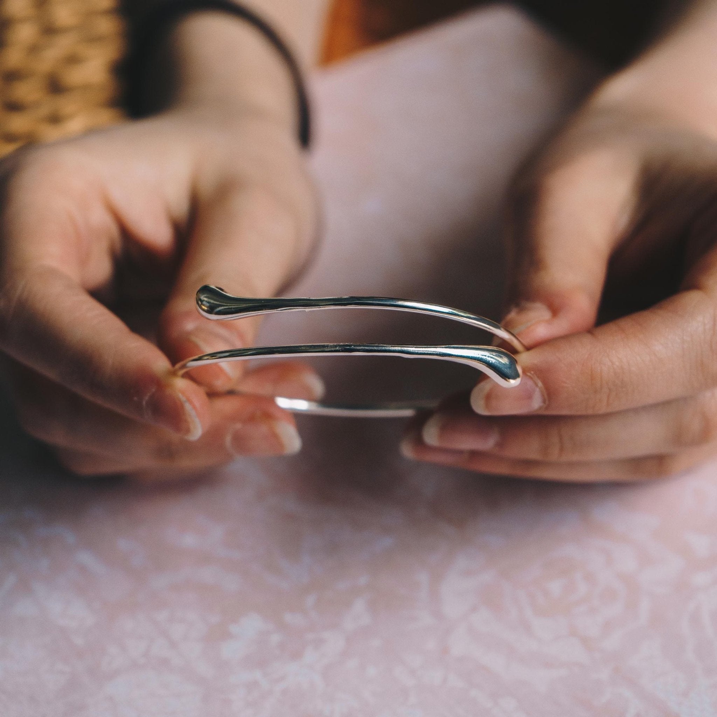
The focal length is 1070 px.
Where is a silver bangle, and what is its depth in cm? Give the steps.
Pixel: (461, 355)
Endpoints: (180, 363), (515, 361)
Size in pixels = √((515 - 180)² + (363 - 361)²) = 335 px
Real size ≈ 6.1 cm
Depth = focal length × real size / size in pixels = 1070 × 6.1 / 335 = 19.5 cm
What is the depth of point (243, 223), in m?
0.23
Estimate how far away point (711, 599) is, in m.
0.23
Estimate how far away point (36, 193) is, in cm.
23.0
